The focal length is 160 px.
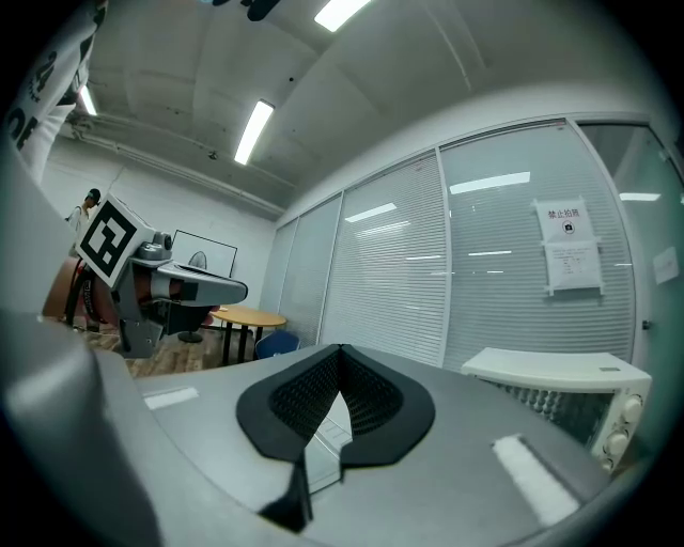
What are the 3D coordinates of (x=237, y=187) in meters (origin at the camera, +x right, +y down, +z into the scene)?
(-2.147, -1.658, 2.736)

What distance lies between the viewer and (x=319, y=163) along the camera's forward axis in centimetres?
254.2

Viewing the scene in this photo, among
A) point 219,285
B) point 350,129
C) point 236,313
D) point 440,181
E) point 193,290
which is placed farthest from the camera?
point 350,129

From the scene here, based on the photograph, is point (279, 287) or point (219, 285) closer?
point (219, 285)

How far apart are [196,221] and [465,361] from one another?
4.105m

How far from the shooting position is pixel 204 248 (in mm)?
2360

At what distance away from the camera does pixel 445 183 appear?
89.9 centimetres

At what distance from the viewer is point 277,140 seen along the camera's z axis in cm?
227.4

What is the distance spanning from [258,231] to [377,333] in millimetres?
3178

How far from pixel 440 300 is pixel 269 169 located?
3799mm

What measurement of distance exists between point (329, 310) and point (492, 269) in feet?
4.054

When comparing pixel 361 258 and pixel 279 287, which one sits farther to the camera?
pixel 279 287

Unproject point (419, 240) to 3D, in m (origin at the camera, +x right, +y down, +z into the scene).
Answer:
(0.489, -0.181, 0.976)

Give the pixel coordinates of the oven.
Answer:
[577, 397]

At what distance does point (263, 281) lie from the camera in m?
3.054

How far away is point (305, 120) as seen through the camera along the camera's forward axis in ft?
6.265

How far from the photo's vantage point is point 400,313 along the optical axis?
958 mm

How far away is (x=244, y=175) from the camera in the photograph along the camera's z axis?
2802 mm
